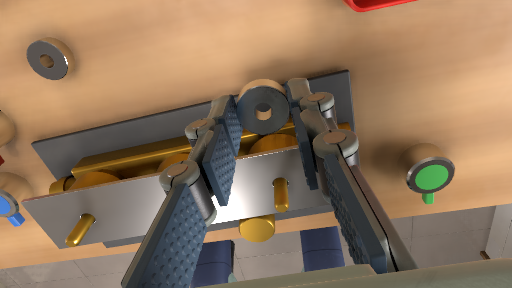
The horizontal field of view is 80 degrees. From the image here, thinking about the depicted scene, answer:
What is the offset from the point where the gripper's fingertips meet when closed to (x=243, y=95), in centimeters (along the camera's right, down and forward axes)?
(-1.1, -1.5, 0.6)

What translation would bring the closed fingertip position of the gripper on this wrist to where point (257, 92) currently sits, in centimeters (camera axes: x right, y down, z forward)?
(-0.3, -1.7, 0.5)

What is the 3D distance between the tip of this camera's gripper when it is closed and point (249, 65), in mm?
100

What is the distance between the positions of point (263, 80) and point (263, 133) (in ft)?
0.104

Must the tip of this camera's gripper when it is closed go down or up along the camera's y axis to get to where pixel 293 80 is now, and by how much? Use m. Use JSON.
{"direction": "up", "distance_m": 0.023}

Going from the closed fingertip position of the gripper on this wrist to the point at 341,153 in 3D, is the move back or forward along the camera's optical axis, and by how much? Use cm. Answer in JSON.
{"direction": "back", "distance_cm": 6.7}

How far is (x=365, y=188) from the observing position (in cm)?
9.5

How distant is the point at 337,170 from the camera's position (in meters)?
0.096

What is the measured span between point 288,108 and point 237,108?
1.17 inches

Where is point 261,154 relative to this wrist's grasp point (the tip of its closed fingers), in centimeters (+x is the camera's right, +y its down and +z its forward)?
(0.0, 2.0, 4.5)

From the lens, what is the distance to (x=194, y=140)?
15.0 centimetres

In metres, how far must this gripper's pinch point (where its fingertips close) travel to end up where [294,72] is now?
0.102

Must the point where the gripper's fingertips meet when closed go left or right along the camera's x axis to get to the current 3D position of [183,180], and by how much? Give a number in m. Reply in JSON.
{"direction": "left", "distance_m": 0.031}

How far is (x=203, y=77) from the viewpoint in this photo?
0.856ft

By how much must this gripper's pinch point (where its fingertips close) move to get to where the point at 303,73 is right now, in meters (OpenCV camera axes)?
(0.036, -0.046, 0.087)

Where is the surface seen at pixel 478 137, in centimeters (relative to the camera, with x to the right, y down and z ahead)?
(20.5, -0.6, 28.3)

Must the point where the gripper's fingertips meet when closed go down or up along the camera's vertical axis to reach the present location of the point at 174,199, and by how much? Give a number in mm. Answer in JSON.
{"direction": "down", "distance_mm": 32}

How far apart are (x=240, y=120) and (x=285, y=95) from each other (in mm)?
31

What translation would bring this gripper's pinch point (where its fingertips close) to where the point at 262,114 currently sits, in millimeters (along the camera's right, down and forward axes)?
(0, -5, 21)

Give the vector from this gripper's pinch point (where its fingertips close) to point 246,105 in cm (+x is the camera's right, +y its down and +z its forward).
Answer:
(-0.9, -1.0, 0.9)
